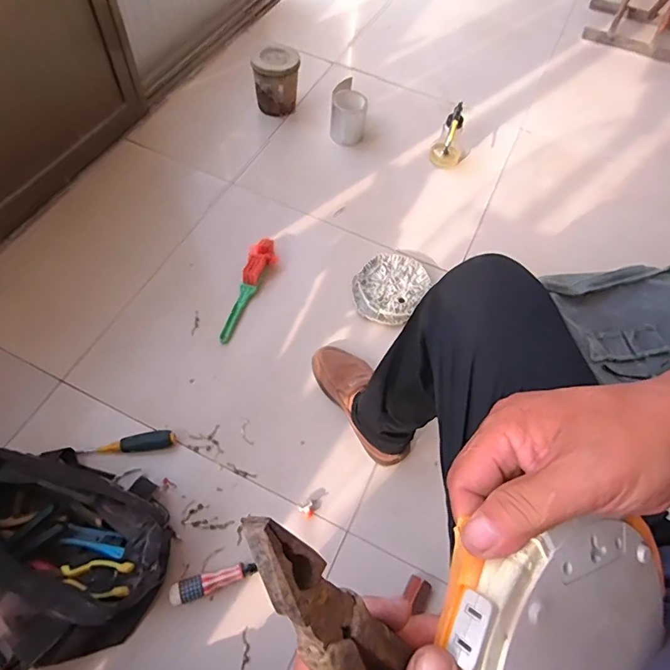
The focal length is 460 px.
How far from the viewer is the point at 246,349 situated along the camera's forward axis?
89.8 centimetres

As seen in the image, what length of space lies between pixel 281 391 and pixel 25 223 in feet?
2.243

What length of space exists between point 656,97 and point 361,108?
90.2 centimetres

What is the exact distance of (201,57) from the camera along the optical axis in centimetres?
133.7

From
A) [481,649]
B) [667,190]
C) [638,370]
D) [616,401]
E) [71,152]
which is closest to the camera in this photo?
[481,649]

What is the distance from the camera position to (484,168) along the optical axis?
125.8cm

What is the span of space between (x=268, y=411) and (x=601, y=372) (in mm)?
632

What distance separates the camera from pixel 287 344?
0.910 m

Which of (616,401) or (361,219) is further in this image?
(361,219)

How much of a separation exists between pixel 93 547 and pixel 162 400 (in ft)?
0.848

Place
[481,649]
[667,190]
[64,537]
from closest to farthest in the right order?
[481,649]
[64,537]
[667,190]

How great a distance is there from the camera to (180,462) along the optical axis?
0.792 metres

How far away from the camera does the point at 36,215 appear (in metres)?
1.011

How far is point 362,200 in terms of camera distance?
1109 mm

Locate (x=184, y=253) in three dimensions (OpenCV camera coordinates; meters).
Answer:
(-0.328, -0.178, 0.995)

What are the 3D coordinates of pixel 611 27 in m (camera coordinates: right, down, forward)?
(0.921, -1.025, 1.516)

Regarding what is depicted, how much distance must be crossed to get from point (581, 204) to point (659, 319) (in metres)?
0.402

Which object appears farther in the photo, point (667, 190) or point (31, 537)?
point (667, 190)

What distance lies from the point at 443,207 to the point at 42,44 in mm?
912

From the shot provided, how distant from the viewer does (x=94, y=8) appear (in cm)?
93.1

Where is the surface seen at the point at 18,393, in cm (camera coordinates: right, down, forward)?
(-56.8, 10.4, 81.7)

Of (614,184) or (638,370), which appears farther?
(614,184)

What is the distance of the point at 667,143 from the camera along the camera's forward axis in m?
1.280
